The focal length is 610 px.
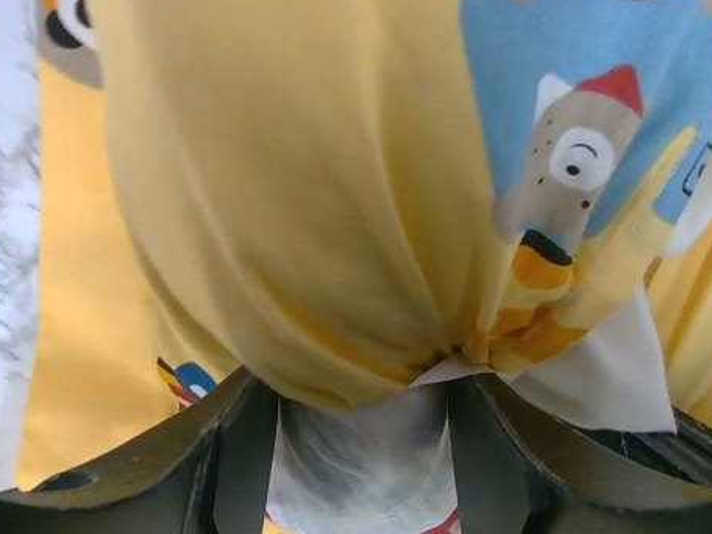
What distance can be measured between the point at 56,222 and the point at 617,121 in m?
0.139

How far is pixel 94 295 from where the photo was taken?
0.175 metres

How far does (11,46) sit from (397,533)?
15.4 cm

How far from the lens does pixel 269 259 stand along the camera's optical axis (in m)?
0.126

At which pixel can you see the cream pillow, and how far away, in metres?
[358, 462], 0.143 metres

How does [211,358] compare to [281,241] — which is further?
[211,358]

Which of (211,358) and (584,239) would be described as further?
(211,358)

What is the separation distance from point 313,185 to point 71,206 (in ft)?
0.264

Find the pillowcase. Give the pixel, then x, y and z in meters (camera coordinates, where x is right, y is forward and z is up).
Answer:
(311,144), at (-0.009, 0.120, 0.024)

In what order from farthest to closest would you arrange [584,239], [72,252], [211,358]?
[72,252], [211,358], [584,239]

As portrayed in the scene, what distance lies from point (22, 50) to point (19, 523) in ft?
0.457

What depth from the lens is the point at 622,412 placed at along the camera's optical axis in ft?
0.422

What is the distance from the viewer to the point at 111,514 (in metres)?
0.064

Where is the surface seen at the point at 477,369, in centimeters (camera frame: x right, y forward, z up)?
(2.6, 13.1, -2.2)

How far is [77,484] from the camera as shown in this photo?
7.6 cm

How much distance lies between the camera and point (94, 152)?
0.535 ft

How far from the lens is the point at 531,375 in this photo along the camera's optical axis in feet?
0.443

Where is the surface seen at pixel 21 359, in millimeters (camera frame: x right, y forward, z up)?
(-94, 171, -26)

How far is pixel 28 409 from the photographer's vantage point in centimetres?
17.4
